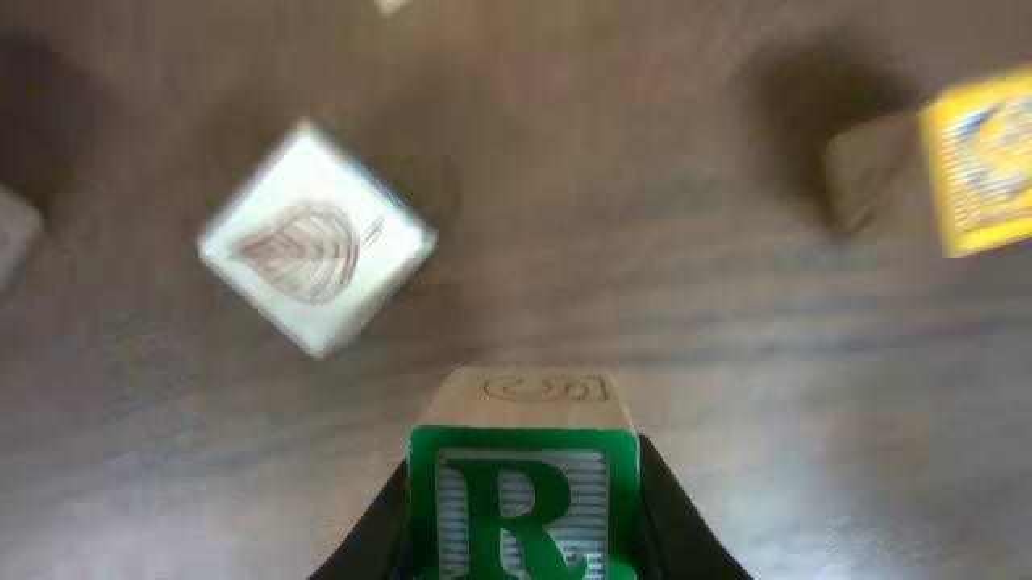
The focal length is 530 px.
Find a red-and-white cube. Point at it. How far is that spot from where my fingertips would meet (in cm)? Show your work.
Where the fingertips would meet: pixel (511, 475), depth ≈ 9.5 cm
Red-and-white cube: pixel (313, 242), depth ≈ 9.9 cm
Ahead = object depth − fingertip depth = 9.9 − 9.5 = 0.4 cm
Right of the fingertips ≈ -3.8 cm
Down from the fingertips ≈ -4.3 cm
Total distance = √(ahead² + right² + down²) = √(0.4² + (-3.8)² + (-4.3)²) = 5.8 cm
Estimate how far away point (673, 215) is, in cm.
13.3
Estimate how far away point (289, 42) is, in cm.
12.7
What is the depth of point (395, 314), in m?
0.13
